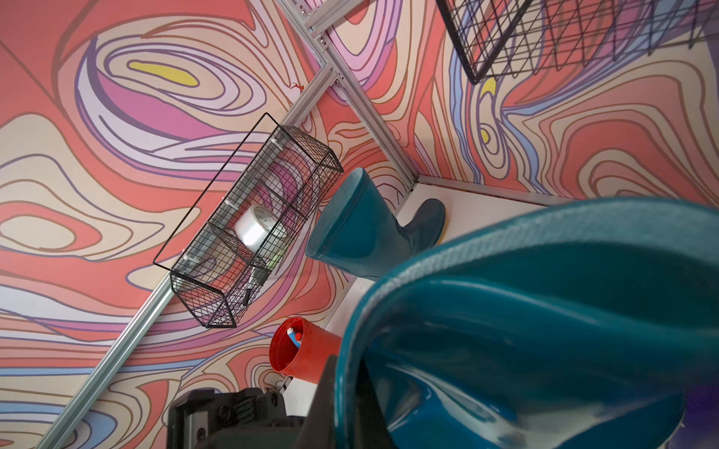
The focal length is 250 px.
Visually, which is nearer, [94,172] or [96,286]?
[94,172]

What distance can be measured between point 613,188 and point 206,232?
2.400 ft

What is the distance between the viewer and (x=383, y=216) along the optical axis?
464mm

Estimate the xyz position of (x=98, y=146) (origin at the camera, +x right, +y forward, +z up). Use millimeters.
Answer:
(-414, 419, 120)

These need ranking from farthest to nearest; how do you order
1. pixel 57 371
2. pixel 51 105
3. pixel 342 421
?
pixel 57 371 → pixel 51 105 → pixel 342 421

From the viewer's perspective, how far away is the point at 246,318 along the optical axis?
64.1cm

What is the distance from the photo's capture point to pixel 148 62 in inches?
16.81

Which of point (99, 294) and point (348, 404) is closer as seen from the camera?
point (348, 404)

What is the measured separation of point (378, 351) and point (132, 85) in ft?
1.84

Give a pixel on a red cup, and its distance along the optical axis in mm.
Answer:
(307, 351), 493 mm

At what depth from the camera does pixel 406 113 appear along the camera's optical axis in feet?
1.98

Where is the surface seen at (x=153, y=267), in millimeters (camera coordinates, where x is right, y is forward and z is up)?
(-386, 503, -81)

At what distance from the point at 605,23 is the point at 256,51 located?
21.10 inches

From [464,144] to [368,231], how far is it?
307 mm

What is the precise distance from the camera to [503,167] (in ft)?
1.75

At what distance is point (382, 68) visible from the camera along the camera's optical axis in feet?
1.75

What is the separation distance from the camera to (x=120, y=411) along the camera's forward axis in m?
0.53

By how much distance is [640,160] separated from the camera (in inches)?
14.04
